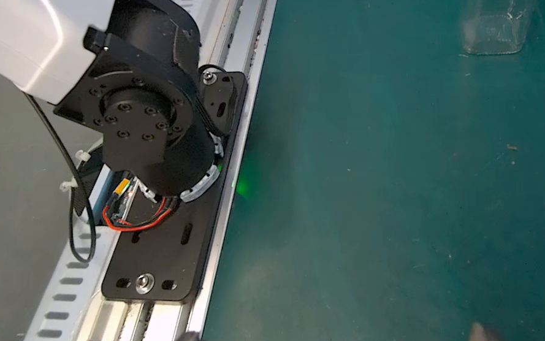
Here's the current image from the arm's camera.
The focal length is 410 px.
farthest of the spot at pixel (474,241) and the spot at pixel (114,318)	The spot at pixel (114,318).
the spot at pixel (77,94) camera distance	24.5 centimeters.
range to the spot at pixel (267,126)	38.2 centimeters.
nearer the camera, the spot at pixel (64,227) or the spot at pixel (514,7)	The spot at pixel (514,7).
